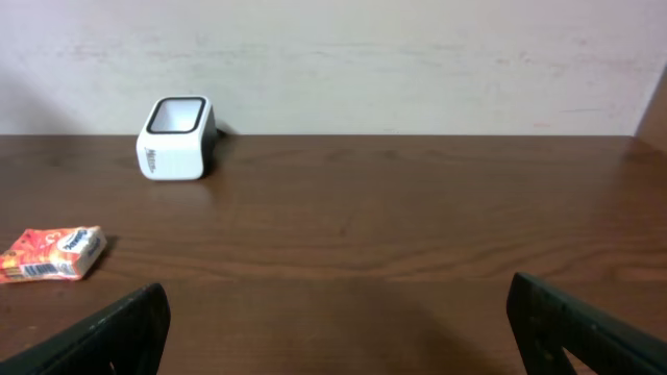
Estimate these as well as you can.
**The surface at x=627, y=294 is how far from the camera in inches? Round it.**
12

**The surface at x=220, y=144 is how far from the camera in inches? Round it.**
23

**The surface at x=447, y=284 is how far from the camera in inches? Round it.**
12

**The surface at x=461, y=40 is how far from the camera in inches? Round it.**
20

**The surface at x=60, y=121 is how far from the camera in inches? Round it.**
23

